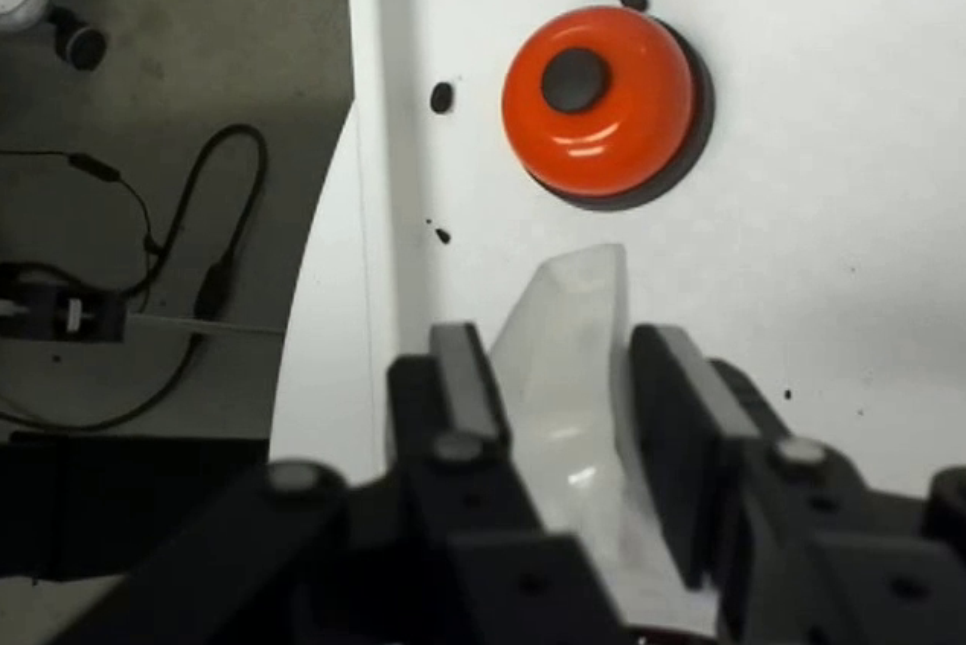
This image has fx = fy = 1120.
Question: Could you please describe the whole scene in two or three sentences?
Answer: A dark gripper with two jaws reaches over a white surface, with a pale, translucent, tapered item between the jaws. Beyond it sits a shiny red-orange item with a black top and a dark base, and a few small black specks are scattered around. To the left, past the edge of the surface, dark cables lie on a grey floor.

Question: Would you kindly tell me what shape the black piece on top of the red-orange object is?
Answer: Round, like a disc

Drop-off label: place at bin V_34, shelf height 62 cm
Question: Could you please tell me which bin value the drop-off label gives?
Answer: V_34

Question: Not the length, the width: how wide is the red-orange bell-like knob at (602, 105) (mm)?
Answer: approx. 65 millimetres

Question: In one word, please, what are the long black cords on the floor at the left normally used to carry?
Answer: Electricity

